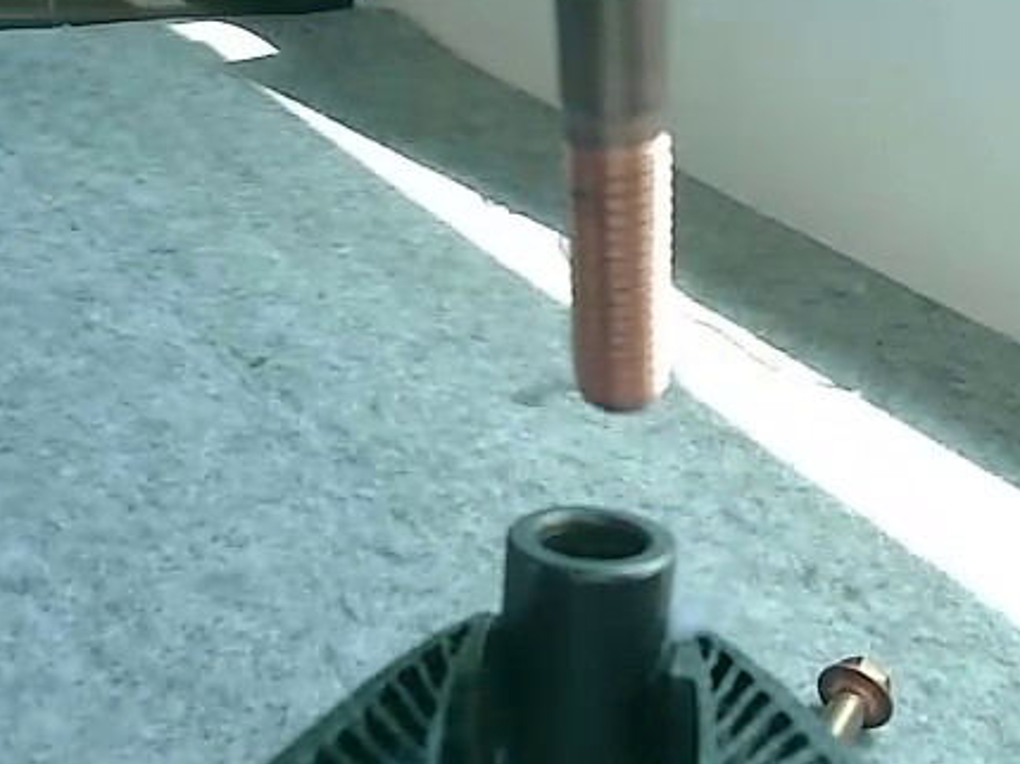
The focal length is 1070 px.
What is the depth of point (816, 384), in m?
0.43
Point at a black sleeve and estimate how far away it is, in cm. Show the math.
Pixel: (583, 674)
Opposite edges: (485, 672), (660, 692)
Size in the image = √((660 − 485)² + (692 − 672)²) = 176 px
Physical size ≈ 2.0 cm
Distance from the camera = focal length × physical size / size in the image = 1070 × 2.0 / 176 = 12.2 cm
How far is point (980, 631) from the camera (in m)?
0.33
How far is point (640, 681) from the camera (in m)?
0.12
